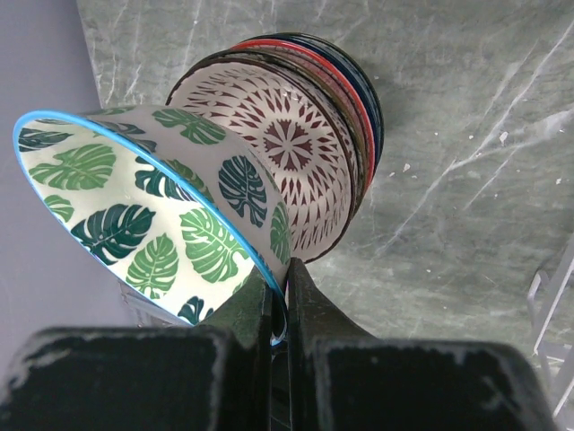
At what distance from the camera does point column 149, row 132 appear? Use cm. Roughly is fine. 10 centimetres.
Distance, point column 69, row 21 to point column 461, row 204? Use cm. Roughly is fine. 40 centimetres.
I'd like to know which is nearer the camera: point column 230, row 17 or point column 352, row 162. Point column 352, row 162.
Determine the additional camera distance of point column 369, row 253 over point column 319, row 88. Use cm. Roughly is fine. 18 centimetres.
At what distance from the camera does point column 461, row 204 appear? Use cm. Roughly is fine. 27 centimetres.
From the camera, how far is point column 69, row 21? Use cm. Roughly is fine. 34 centimetres.
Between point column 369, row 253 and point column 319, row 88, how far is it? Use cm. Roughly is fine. 21 centimetres.
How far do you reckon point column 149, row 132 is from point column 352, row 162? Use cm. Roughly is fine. 9 centimetres.
